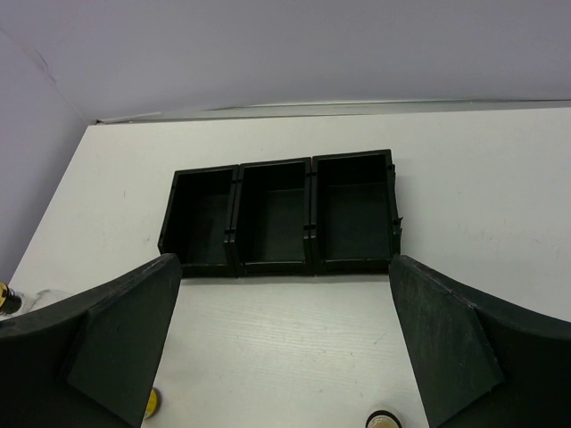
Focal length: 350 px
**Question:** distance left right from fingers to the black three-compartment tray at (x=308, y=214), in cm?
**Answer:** right: 3.5 centimeters

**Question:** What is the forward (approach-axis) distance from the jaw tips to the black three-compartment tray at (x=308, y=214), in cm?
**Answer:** 25.0 centimeters

